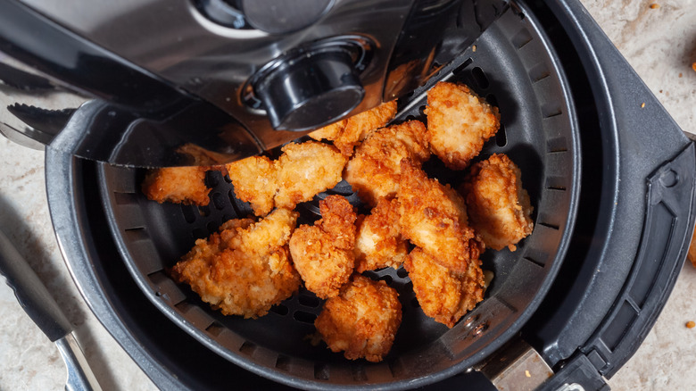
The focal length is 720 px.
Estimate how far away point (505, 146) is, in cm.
39.6
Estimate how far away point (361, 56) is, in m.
0.27
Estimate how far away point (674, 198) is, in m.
0.33
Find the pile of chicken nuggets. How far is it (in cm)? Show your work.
Position in the image: (354, 237)
Edges: (172, 270), (520, 184)
Size in the image = sqrt((520 - 172)**2 + (270 - 184)**2) = 358 px
Actual size ~ 18.5 cm
Depth = focal length * actual size / size in the image = 720 * 18.5 / 358 = 37.2 cm
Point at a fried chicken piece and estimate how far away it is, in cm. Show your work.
Position in the image: (243, 265)
Edges: (176, 280), (286, 247)
Size in the image = sqrt((286 - 176)**2 + (280 - 247)**2) = 115 px
Actual size ~ 5.9 cm
Depth = focal length * actual size / size in the image = 720 * 5.9 / 115 = 36.9 cm
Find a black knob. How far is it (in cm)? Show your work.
Position in the image: (310, 90)
Edges: (261, 102), (359, 78)
Size in the image = sqrt((359 - 261)**2 + (102 - 78)**2) = 101 px
Actual size ~ 3.5 cm
Depth = focal length * actual size / size in the image = 720 * 3.5 / 101 = 25.0 cm
